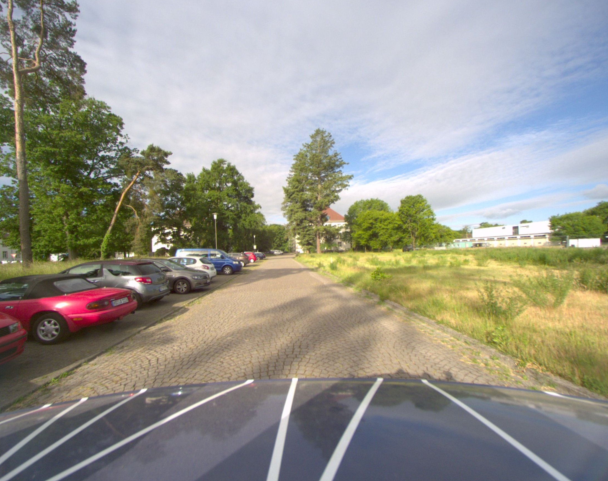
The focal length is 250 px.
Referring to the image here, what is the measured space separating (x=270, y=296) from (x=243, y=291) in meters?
1.90

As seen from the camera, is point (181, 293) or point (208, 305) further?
point (181, 293)

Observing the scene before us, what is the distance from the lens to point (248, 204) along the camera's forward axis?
72996 mm

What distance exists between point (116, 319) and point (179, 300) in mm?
4526

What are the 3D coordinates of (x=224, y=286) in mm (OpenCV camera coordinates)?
(-4172, 2414, 12868)

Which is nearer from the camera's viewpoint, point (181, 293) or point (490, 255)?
point (181, 293)

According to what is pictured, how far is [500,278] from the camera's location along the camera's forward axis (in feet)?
39.2

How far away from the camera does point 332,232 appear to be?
56.6 metres

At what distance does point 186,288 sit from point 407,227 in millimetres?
45357

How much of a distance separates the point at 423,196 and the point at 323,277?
139 ft

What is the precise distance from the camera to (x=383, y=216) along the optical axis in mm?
61444

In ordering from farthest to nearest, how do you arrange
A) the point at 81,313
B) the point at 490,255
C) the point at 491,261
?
the point at 490,255 → the point at 491,261 → the point at 81,313

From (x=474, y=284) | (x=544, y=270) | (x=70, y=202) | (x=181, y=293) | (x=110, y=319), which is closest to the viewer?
(x=110, y=319)

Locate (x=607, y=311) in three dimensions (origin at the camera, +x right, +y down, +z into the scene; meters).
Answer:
(6.77, 1.60, 5.78)

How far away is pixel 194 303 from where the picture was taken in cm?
867

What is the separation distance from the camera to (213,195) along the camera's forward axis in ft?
204

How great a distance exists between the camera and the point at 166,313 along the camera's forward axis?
7.34m

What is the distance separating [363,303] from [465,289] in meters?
4.03

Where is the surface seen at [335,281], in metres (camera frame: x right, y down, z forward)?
(1.72, 2.23, 13.64)

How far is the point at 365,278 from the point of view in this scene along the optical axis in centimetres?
1190

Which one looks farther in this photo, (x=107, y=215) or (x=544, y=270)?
(x=107, y=215)

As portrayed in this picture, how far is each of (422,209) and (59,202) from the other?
5903 cm

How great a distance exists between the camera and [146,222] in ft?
134
